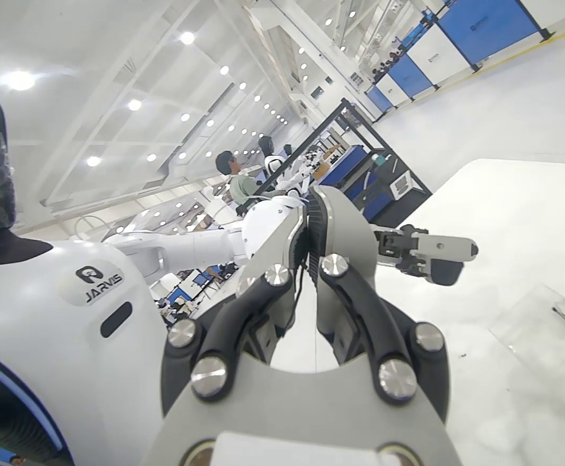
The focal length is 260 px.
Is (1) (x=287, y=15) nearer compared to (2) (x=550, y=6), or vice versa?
(2) (x=550, y=6)

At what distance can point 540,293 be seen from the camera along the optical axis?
327 mm

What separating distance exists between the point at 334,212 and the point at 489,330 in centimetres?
40.7

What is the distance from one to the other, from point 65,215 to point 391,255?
5.930 m

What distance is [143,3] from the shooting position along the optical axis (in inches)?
108.65

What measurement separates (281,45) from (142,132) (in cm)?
356.5

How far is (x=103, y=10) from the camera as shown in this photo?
251.5cm

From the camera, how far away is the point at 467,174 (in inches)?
27.09

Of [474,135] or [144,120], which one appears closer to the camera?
[474,135]

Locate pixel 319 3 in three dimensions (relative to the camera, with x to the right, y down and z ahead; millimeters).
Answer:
(797, -4938, 4795)

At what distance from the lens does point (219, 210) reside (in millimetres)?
5952

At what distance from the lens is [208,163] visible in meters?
6.522

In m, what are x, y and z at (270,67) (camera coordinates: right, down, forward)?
(-0.277, -4.035, 5.768)

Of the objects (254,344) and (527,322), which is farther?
(527,322)

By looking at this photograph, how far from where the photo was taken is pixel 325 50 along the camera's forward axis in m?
4.160

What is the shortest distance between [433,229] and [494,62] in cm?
415.6

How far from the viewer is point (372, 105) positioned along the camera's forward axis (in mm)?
5302
